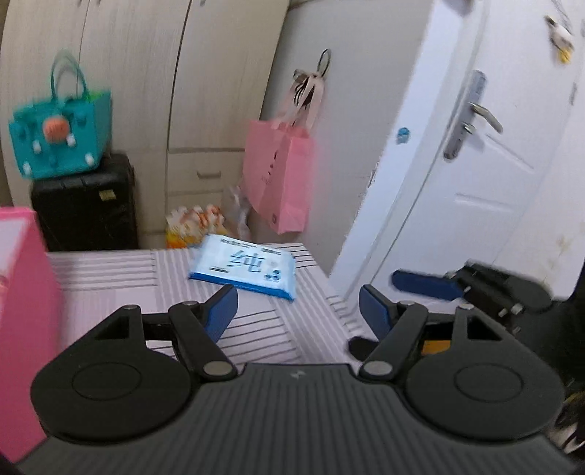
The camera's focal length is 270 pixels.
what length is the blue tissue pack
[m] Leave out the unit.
0.121
